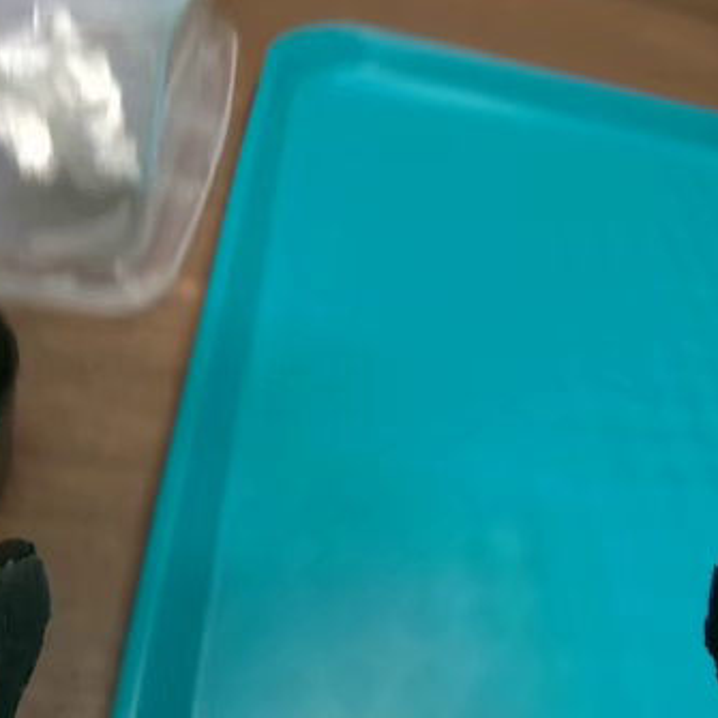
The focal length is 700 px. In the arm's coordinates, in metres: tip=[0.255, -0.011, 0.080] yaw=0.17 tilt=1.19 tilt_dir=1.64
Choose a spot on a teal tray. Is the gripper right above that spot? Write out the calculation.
Teal tray: pixel (573, 374)
Going straight down, the gripper lands: below the picture
Gap right in the picture ≈ 0.095 m
Gap up in the picture ≈ 0.120 m
Picture right, in the arm's axes = (cos(yaw), sin(yaw)) = (cos(0.17), sin(0.17)) = (0.986, 0.169)
Picture up, in the arm's axes = (-sin(yaw), cos(yaw)) = (-0.169, 0.986)
Move = gap right · picture right + gap up · picture up = 0.095 · (0.986, 0.169) + 0.120 · (-0.169, 0.986) = (0.073, 0.134) m
Target = tip + move = (0.255, -0.011) + (0.073, 0.134) = (0.328, 0.123) m
Distance to move = √(0.073² + 0.134²) = 0.153 m
Lined up (within 0.02 m)? 0.153 ≥ 0.02, so no
